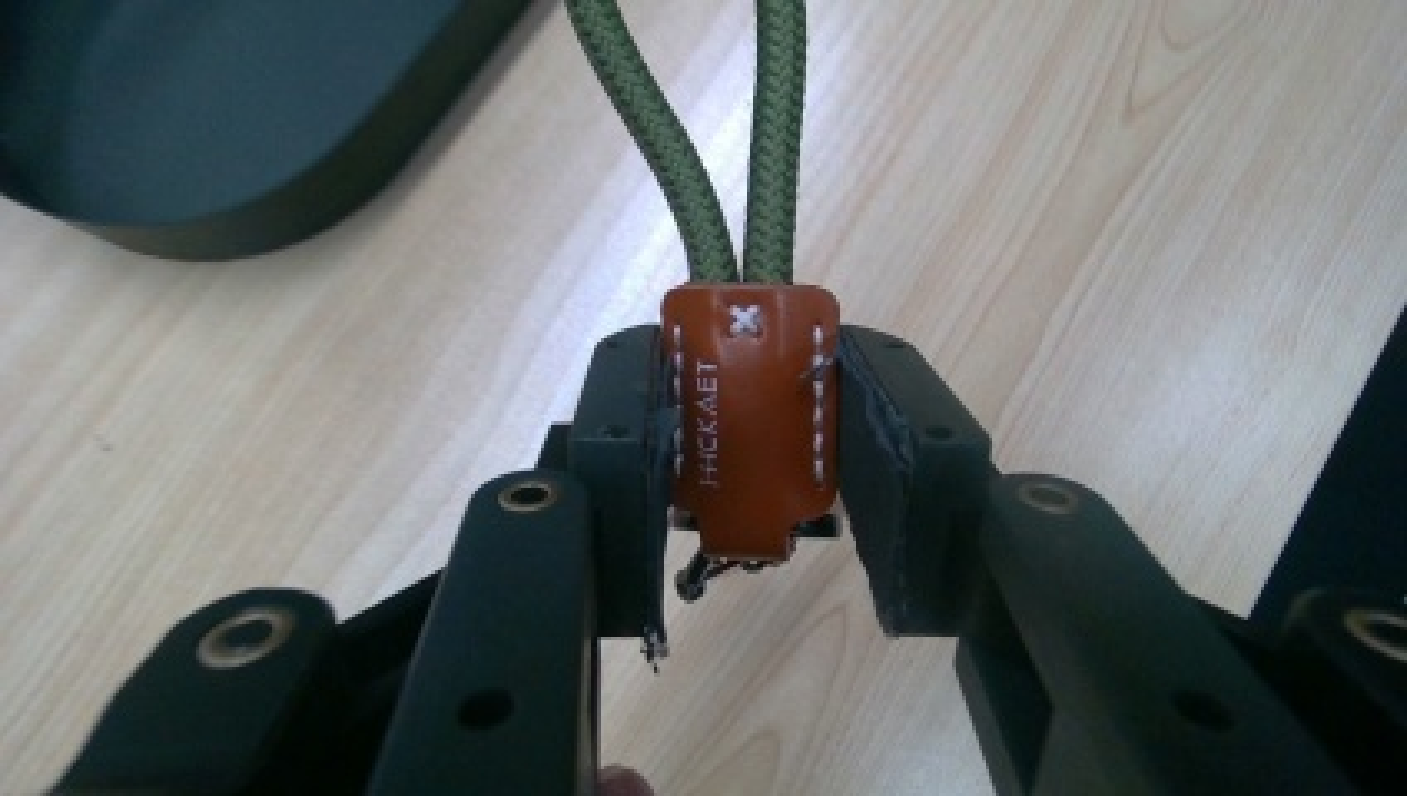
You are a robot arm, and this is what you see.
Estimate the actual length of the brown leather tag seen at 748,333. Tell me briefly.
About 3.6 cm, I think.
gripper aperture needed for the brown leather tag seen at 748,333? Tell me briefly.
2.1 cm, roughly.
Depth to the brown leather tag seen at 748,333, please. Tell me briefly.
Estimated at 9.4 cm.
